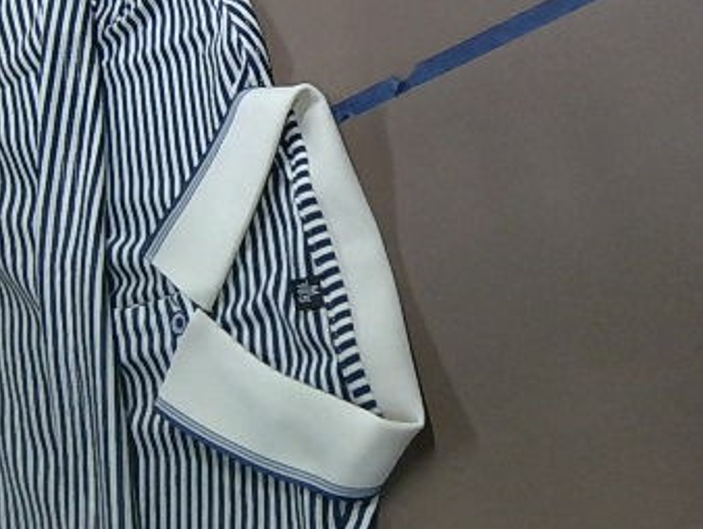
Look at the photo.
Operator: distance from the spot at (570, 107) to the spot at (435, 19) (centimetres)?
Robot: It's about 7.9 cm.
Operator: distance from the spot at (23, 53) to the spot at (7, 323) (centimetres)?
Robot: It's about 15.1 cm.
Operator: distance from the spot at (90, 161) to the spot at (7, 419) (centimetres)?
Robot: It's about 13.8 cm.
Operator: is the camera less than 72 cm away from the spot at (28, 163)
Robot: Yes
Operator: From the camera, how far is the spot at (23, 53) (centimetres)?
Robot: Roughly 54.6 cm from the viewpoint.
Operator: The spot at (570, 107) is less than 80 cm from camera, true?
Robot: Yes
